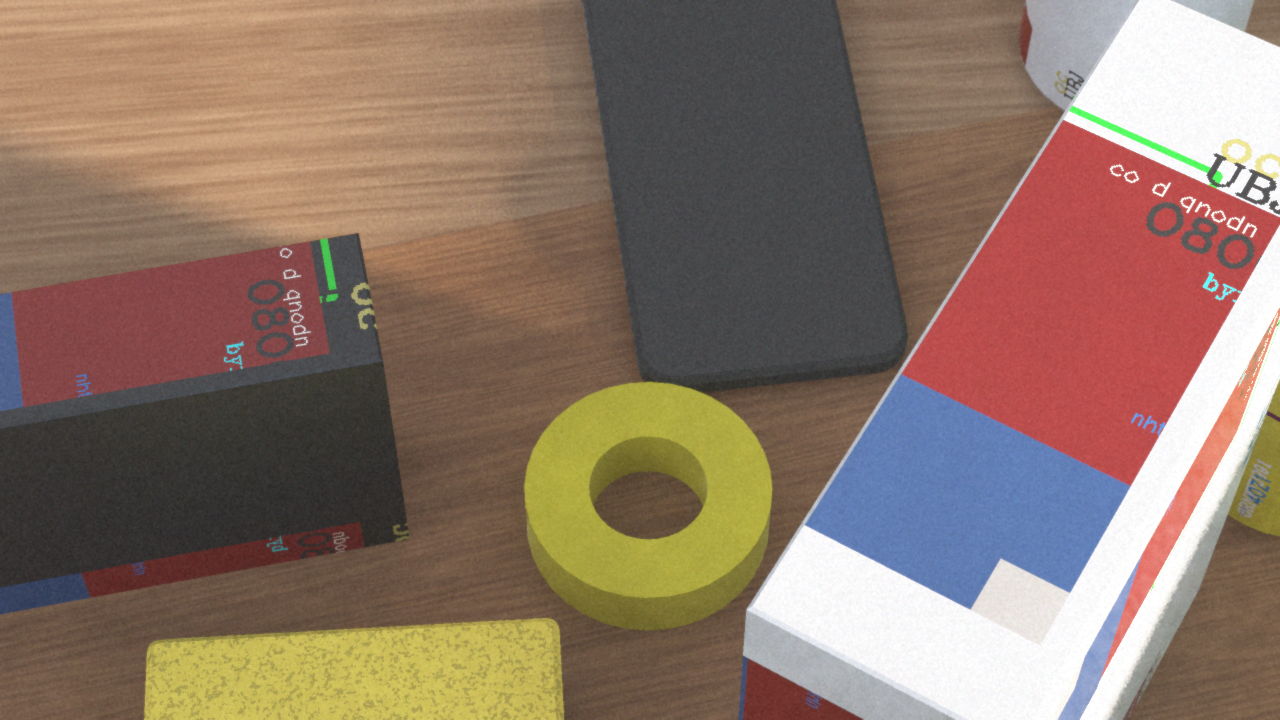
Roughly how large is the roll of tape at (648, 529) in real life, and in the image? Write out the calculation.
True size ~ 7.0 cm
Opposite edges: (648, 382), (648, 629)
Apparent size = 629 - 382 = 247 px
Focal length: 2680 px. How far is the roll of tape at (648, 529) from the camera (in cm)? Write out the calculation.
Distance = focal length * true size / apparent size = 2680 * 7.0 / 247 = 76.0 cm
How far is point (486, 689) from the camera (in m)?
0.67
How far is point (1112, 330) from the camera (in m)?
0.51
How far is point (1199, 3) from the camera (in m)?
0.76
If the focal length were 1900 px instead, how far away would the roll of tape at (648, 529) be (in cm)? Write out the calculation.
Distance = focal length * true size / apparent size = 1900 * 7.0 / 247 = 53.8 cm
